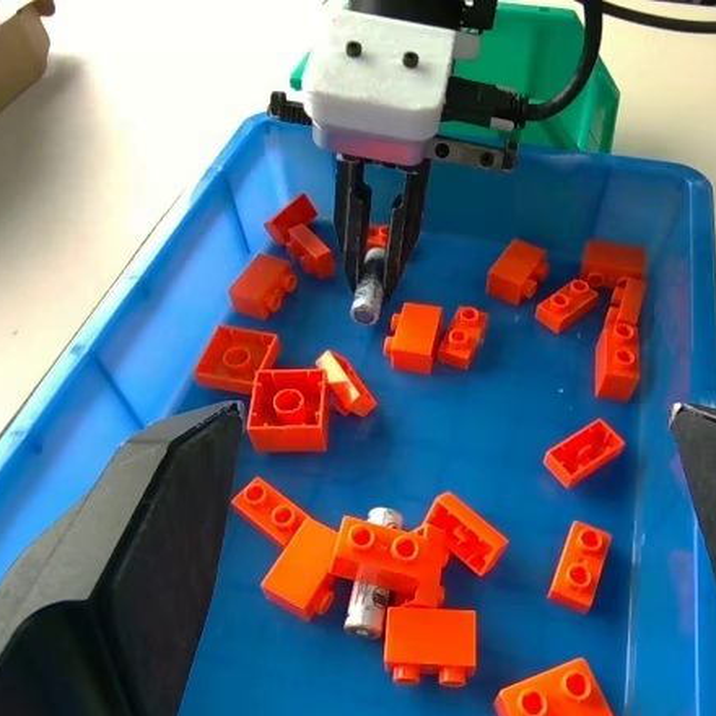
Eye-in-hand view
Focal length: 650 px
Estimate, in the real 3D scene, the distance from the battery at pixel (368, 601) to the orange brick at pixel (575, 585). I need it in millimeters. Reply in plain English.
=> Roughly 70 millimetres.
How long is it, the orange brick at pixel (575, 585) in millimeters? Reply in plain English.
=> I'd guess 29 millimetres.
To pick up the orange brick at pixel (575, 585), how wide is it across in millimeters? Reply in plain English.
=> My estimate is 15 millimetres.
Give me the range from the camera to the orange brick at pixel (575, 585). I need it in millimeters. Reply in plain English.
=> I'd say 218 millimetres.
